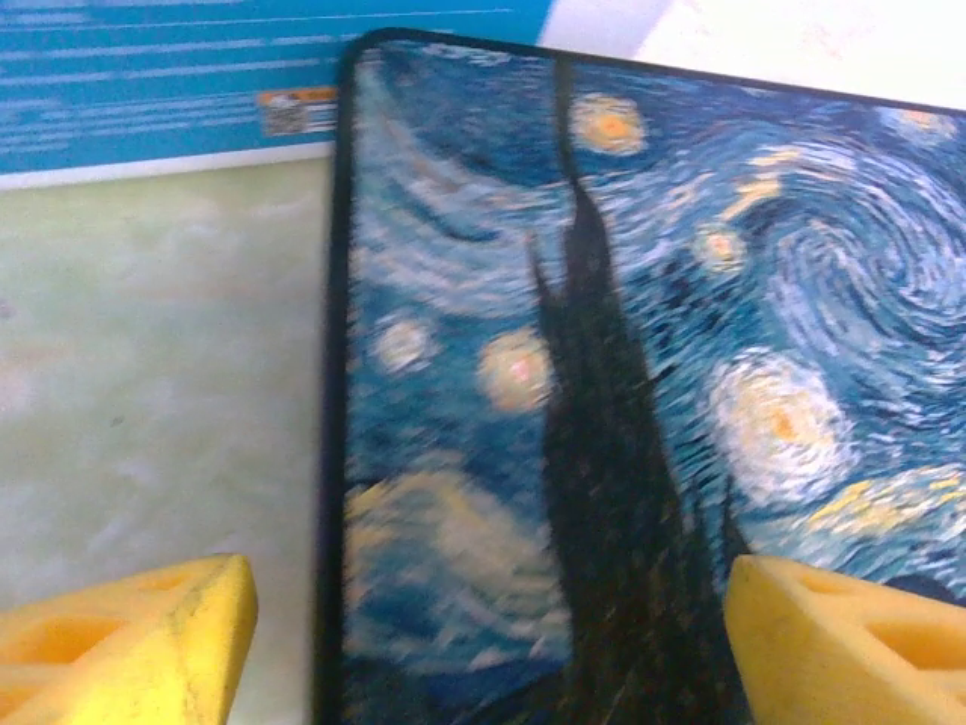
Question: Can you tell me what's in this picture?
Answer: Two yellow gripper fingers hover over a dark-edged, flat item printed with a Starry Night style painting, lying on a pale mottled surface beside a blue printed item.

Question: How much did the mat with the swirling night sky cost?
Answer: The photo doesn't show its price, so I can't tell.

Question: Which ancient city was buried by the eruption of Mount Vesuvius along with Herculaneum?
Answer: Pompeii

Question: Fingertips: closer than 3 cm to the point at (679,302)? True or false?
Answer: false

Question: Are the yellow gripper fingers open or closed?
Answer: Open, with a gap between them.

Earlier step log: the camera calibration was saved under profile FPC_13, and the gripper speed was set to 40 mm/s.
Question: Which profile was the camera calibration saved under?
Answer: FPC_13

